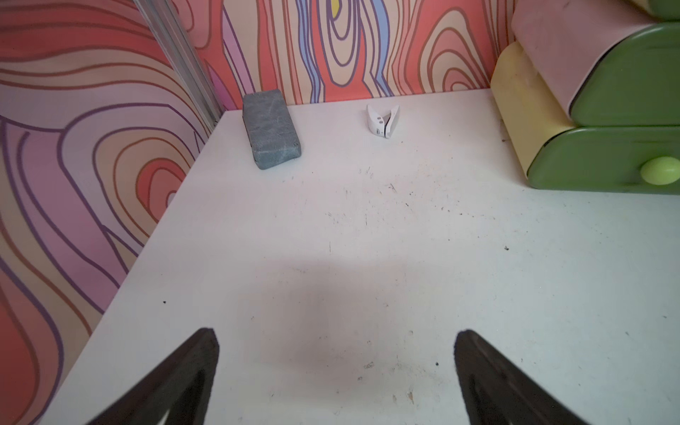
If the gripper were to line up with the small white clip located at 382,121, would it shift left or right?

right

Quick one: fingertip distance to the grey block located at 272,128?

12.8 inches

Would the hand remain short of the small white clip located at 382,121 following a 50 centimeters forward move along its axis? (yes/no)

no

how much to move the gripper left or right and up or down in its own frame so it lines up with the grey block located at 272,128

4.1 inches to the left; 1.1 inches up

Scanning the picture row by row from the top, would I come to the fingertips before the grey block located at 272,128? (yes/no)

no

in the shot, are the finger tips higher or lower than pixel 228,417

higher

